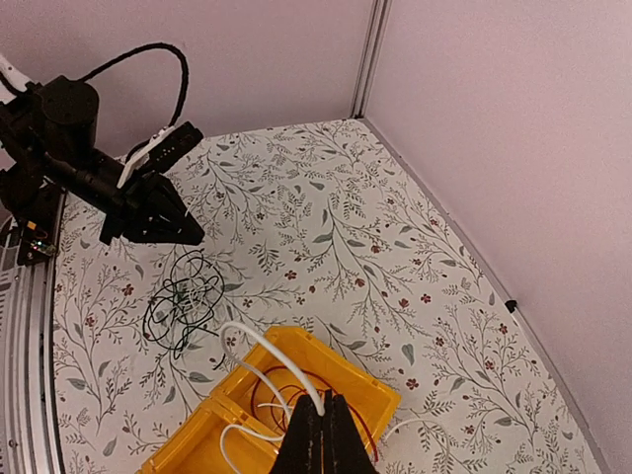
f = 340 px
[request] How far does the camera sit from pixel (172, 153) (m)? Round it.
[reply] 0.29
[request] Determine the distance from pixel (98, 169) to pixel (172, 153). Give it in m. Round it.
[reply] 0.09
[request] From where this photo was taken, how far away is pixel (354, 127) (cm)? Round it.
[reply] 80
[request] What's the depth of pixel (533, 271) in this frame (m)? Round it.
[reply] 0.48
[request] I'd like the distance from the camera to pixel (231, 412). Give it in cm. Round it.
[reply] 29
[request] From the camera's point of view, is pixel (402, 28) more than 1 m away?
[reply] nope
